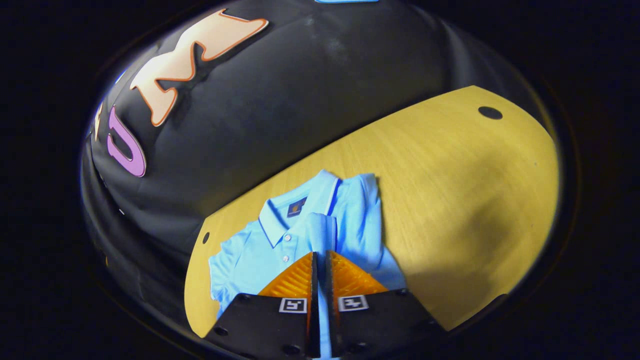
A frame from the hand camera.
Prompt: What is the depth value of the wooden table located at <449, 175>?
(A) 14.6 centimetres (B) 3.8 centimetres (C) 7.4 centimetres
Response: A

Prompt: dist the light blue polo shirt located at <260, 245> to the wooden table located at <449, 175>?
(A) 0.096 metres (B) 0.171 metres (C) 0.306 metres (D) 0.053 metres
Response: C

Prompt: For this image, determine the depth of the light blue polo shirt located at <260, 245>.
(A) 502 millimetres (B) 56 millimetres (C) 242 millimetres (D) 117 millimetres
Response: C

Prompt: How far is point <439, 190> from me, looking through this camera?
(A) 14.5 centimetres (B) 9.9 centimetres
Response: A

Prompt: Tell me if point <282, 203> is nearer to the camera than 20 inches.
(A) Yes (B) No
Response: A

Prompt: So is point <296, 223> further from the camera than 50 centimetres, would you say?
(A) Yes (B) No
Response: B

